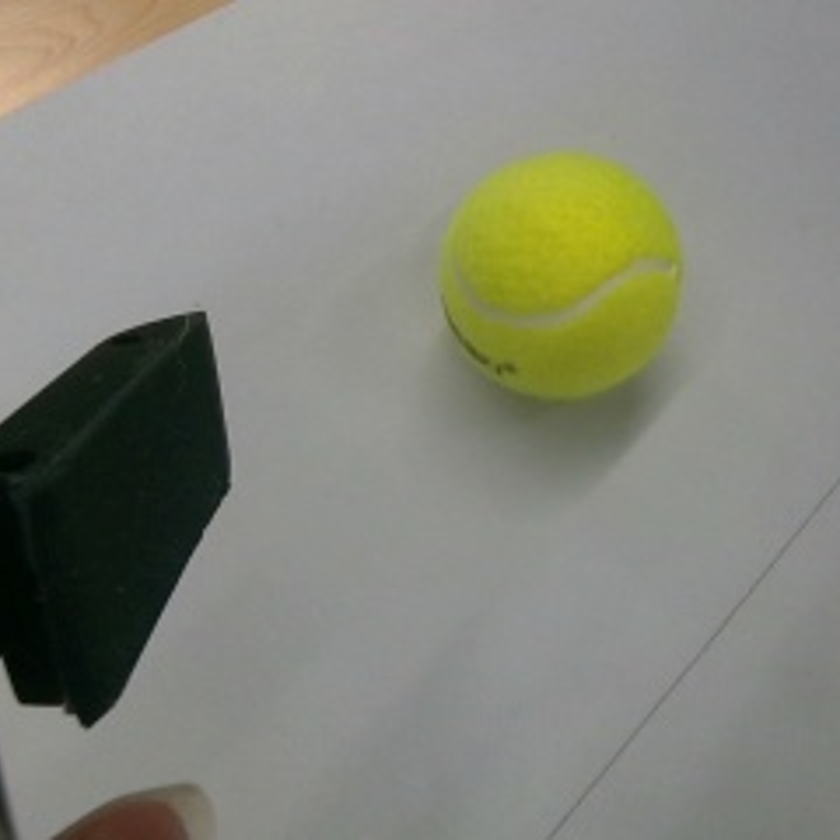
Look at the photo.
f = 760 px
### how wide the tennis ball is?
6.1 centimeters wide.

